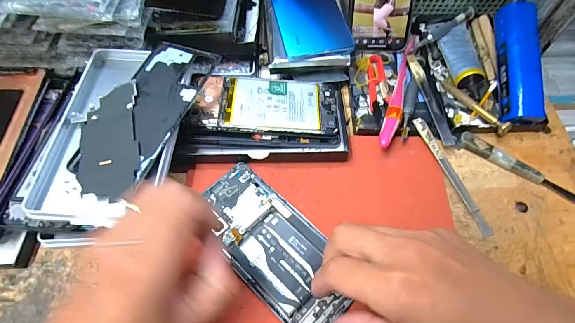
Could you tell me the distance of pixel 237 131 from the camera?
1.063 ft

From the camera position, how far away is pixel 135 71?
319 millimetres

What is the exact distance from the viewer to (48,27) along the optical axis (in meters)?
0.302

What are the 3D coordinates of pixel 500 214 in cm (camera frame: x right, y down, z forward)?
(20.2, 5.1, 30.6)

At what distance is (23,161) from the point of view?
11.56 inches

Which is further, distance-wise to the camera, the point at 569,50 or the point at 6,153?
the point at 569,50

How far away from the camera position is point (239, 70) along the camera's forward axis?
0.374m

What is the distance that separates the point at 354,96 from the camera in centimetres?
37.2

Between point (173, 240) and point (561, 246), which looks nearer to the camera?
point (173, 240)

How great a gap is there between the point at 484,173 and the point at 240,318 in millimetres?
273

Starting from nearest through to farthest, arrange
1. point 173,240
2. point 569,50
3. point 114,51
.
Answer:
point 173,240, point 114,51, point 569,50

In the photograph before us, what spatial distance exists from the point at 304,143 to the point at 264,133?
4.2cm

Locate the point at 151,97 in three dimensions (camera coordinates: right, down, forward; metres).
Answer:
(-0.128, -0.061, 0.305)

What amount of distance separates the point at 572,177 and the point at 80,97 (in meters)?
0.492

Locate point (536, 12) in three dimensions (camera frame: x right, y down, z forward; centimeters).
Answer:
(26.4, -15.8, 34.3)

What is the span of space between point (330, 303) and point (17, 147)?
1.028 ft

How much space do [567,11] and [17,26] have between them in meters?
0.544

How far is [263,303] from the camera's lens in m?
0.260

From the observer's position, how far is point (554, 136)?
34.6cm

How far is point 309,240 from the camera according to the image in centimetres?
28.1

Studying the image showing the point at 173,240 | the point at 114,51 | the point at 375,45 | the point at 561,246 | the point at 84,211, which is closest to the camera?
the point at 173,240

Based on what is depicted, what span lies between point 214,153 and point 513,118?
1.009ft

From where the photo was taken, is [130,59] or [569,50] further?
[569,50]
